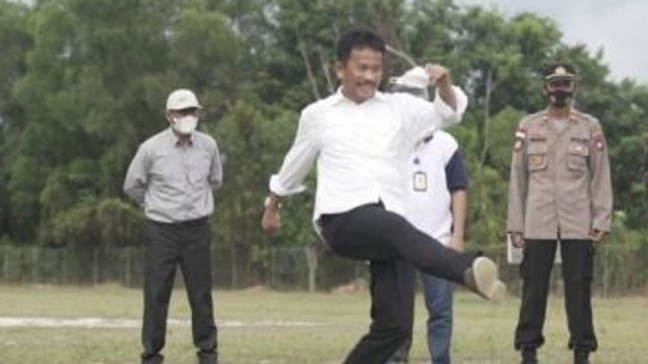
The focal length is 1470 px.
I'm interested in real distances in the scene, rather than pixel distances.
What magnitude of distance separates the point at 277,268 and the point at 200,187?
3975 cm

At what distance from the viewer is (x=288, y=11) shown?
220 feet

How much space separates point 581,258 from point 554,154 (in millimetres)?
848

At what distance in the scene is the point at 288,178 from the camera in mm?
9160

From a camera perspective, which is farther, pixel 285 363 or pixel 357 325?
pixel 357 325

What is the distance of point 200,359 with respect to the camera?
1211 cm

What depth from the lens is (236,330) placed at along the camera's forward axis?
19712 millimetres

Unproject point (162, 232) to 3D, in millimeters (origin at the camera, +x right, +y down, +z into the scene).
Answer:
(-1335, 418, 12265)

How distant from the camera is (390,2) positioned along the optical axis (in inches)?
2581

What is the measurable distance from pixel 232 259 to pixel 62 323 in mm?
31729

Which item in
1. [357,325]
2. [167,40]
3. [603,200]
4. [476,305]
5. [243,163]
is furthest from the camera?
[167,40]

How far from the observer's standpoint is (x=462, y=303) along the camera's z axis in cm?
3580

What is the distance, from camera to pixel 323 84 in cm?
6676

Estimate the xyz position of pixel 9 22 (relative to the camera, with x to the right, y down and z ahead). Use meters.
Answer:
(-15.62, -7.94, 74.32)

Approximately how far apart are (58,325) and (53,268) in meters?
42.5

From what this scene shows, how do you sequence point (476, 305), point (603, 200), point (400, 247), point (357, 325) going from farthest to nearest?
1. point (476, 305)
2. point (357, 325)
3. point (603, 200)
4. point (400, 247)

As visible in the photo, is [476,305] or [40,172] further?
[40,172]

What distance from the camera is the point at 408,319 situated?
28.1 ft

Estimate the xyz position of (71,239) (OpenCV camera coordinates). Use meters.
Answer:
(-10.95, 2.51, 64.76)

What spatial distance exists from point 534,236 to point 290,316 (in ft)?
50.9

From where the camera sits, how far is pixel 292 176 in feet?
30.0

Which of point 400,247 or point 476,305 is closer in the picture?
point 400,247

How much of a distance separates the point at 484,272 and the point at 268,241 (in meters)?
45.3
